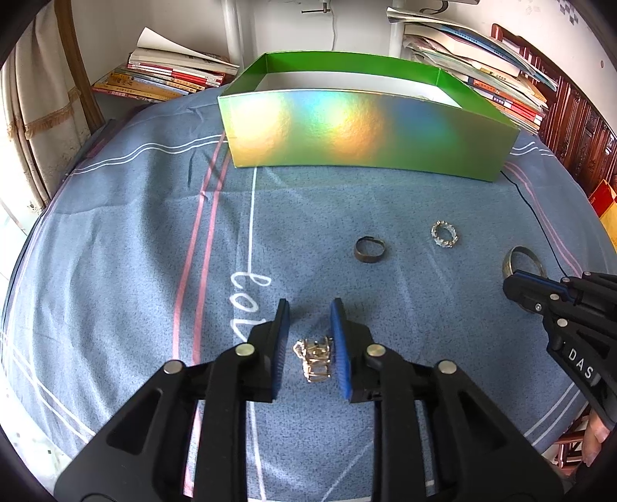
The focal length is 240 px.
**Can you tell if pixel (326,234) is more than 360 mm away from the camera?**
No

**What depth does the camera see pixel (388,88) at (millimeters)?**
291 mm

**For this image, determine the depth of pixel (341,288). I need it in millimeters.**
138 mm

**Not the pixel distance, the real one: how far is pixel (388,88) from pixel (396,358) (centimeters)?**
36.7 cm

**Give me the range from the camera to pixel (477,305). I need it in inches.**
4.9 in

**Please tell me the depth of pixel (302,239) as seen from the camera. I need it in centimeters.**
15.8 cm

